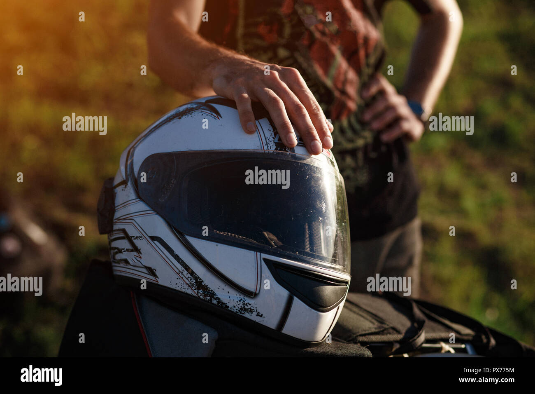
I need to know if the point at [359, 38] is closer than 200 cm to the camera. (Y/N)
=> Y.
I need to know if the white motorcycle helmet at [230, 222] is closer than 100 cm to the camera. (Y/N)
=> Y.
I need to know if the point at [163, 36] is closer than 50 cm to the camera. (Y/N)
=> N.
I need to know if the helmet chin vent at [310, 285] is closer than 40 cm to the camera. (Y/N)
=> N.
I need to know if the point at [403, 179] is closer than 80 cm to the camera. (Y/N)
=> N.
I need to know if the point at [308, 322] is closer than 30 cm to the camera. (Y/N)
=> N.
